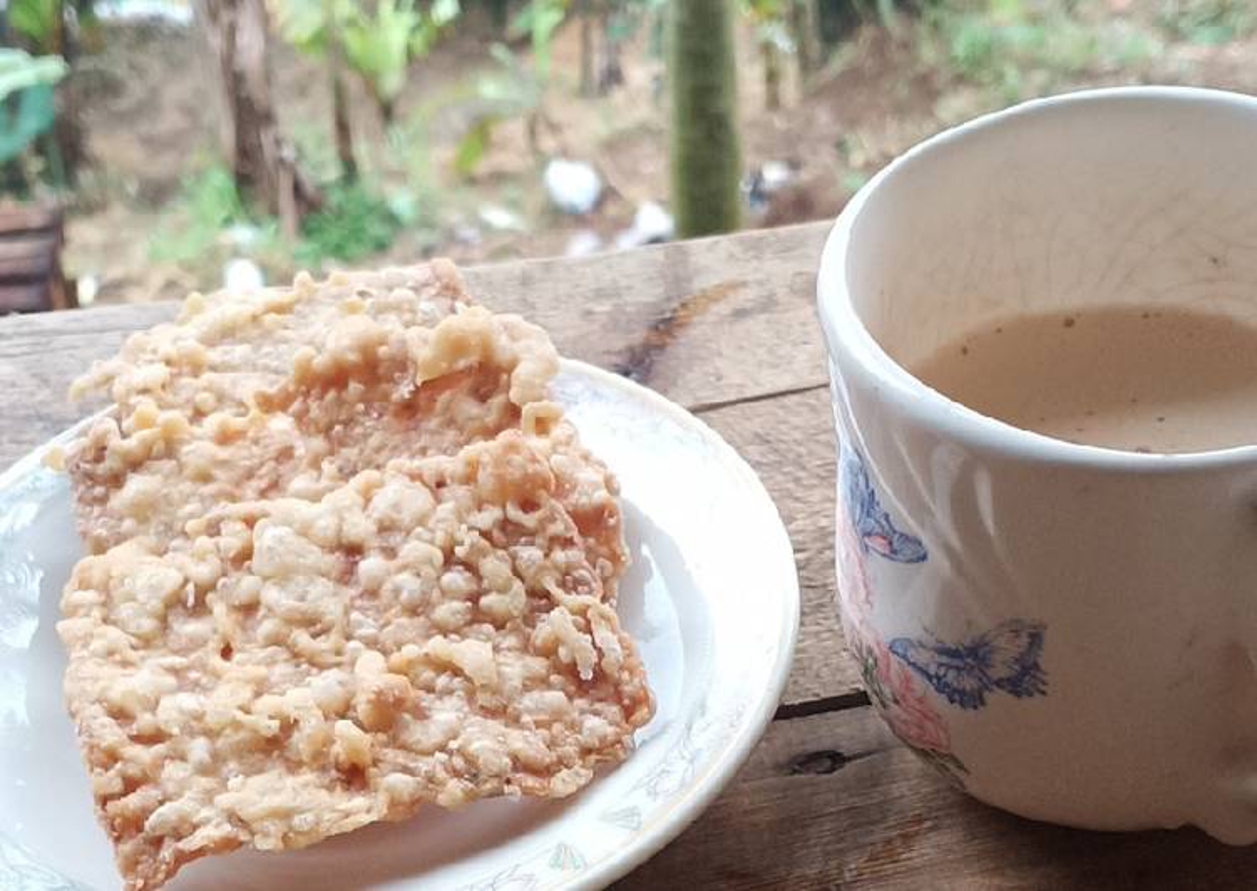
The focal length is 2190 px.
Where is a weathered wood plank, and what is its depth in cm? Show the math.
Location: (804, 516)
Edges: (777, 399), (834, 694)
Size in the image = sqrt((834 - 777)**2 + (694 - 399)**2) = 300 px
True size ~ 5.5 cm
Distance from the camera = focal length * true size / size in the image = 2190 * 5.5 / 300 = 40.1 cm
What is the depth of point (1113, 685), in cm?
30.4
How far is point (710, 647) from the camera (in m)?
0.358
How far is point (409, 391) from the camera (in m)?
0.375
